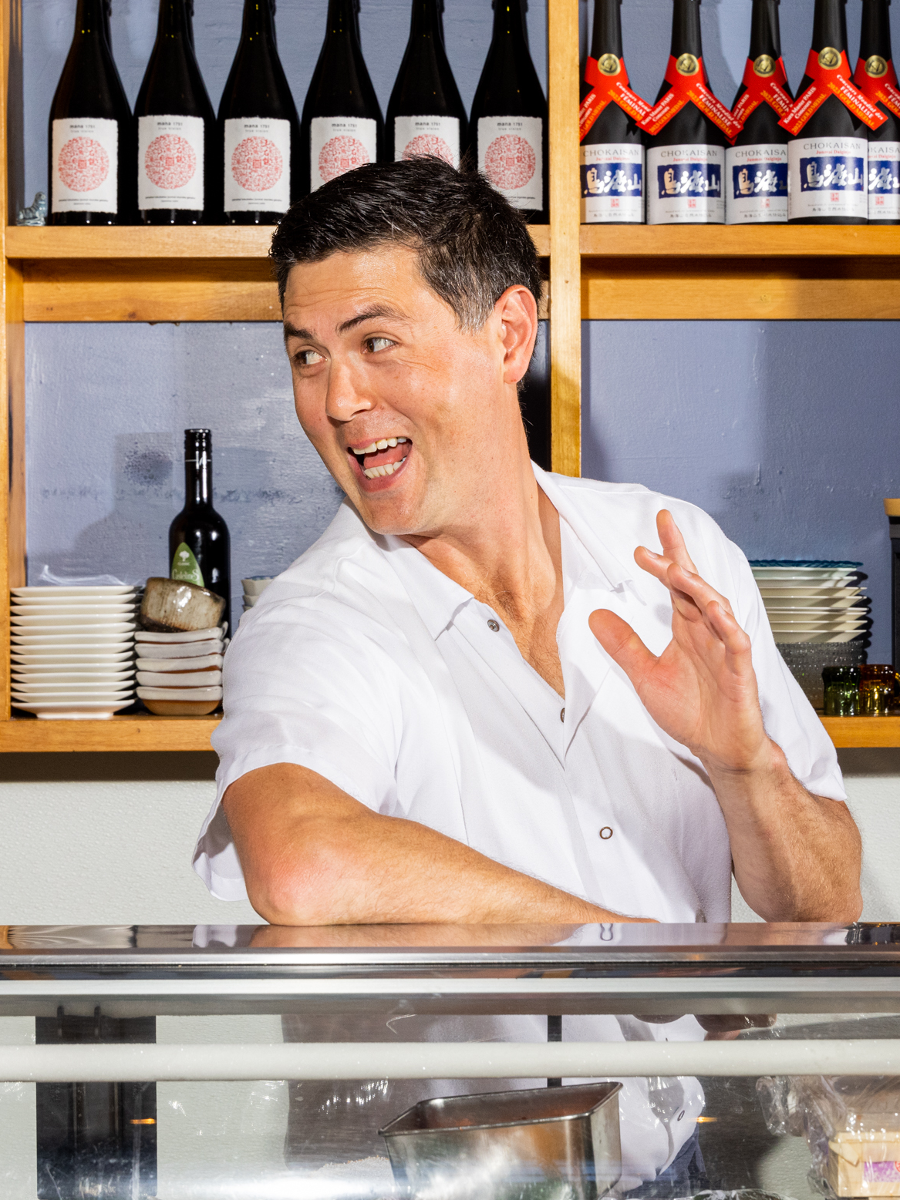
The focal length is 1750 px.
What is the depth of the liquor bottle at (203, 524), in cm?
220.7
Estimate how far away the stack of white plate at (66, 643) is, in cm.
203.7
